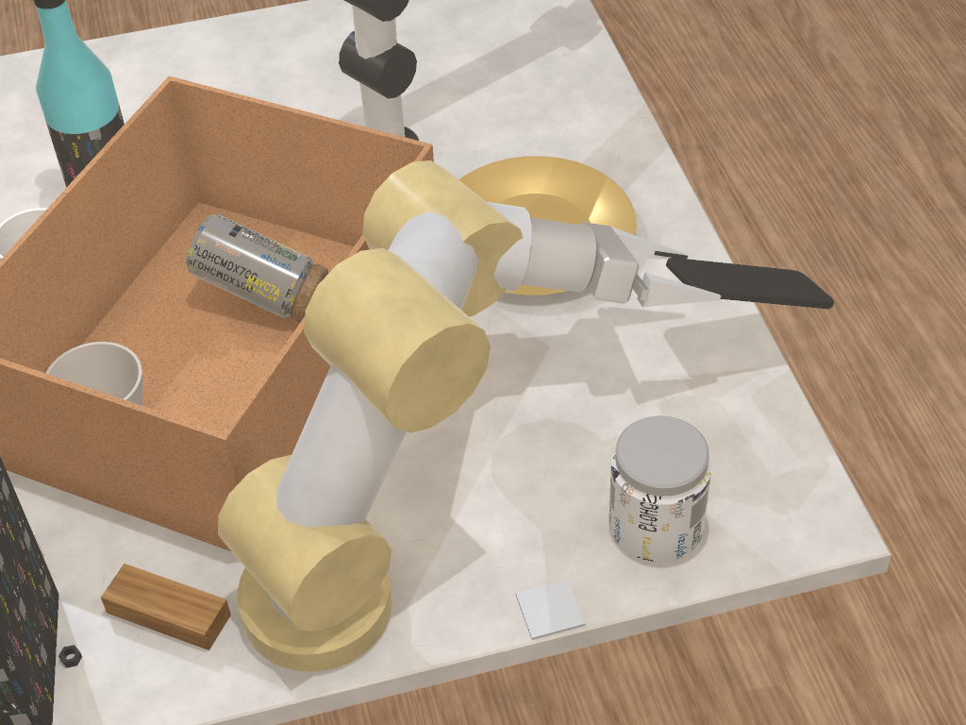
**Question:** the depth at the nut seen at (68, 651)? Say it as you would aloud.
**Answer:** Four feet

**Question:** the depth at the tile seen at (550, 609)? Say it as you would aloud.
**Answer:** Four feet

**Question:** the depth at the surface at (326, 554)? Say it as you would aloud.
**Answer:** Four feet

